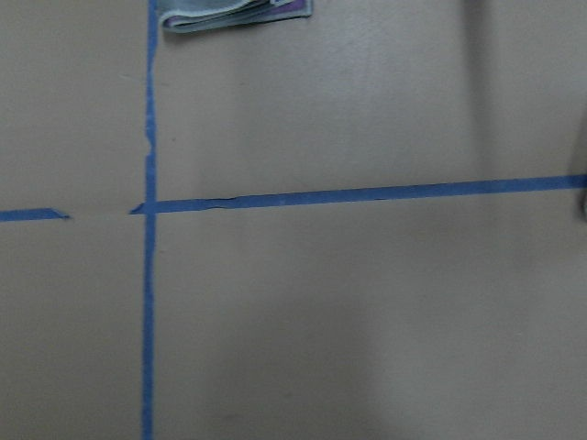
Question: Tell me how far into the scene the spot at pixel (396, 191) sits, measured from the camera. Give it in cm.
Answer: 33.6

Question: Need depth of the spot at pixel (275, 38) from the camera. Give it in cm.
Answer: 36.1

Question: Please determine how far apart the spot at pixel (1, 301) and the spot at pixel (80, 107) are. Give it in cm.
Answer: 18.4

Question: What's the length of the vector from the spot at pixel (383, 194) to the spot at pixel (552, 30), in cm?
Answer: 18.5

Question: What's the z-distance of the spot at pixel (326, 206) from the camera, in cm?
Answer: 34.2

